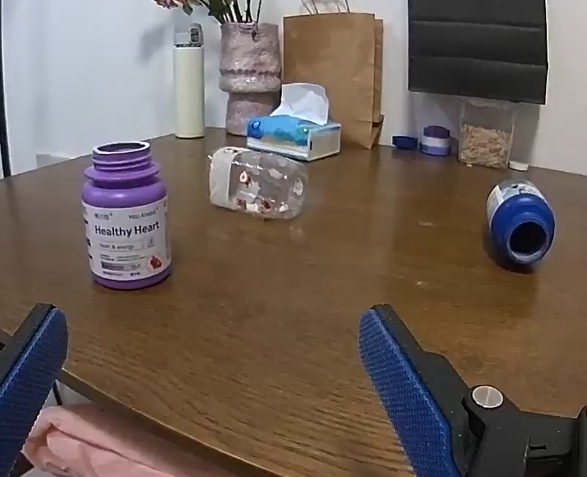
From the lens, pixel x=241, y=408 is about 20.5 centimeters away.
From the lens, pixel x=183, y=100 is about 83.7 centimeters away.
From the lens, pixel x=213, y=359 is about 24.0 centimeters away.
